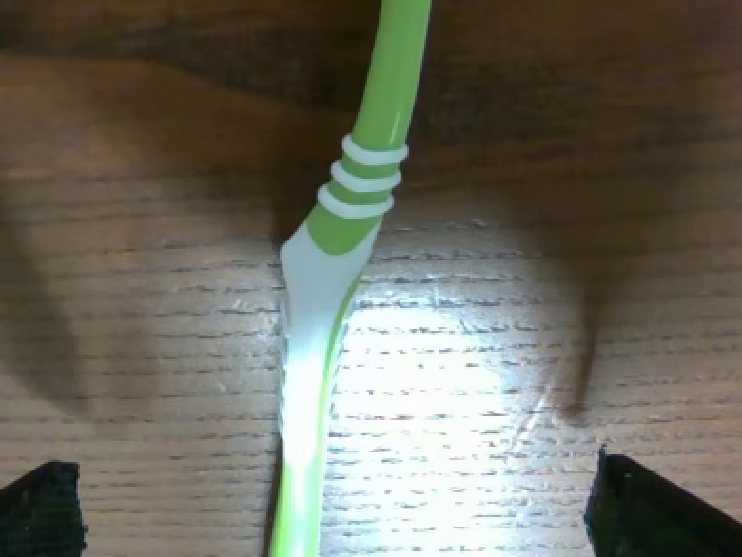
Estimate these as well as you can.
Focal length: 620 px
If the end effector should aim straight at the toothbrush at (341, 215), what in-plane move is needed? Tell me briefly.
0.3 centimetres to the right and 4.5 centimetres up, roughly.
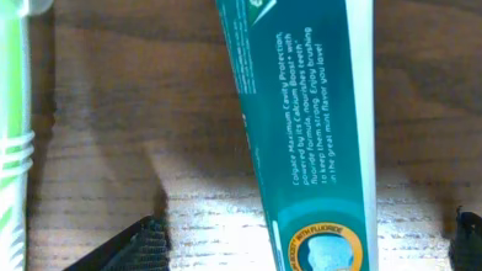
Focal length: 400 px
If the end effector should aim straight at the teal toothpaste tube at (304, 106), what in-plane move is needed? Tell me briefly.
0.2 centimetres to the right and 3.9 centimetres up, roughly.
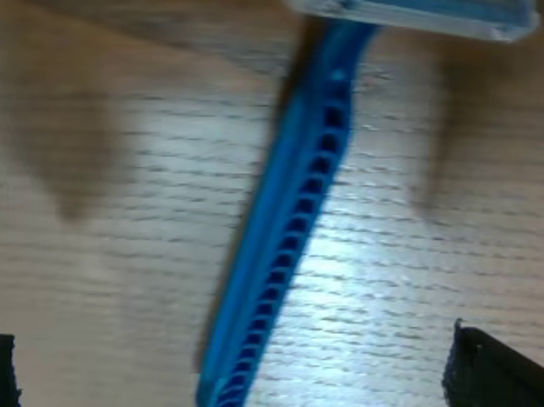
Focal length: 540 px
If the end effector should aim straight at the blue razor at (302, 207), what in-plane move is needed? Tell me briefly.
1.7 centimetres to the right and 1.9 centimetres up, roughly.
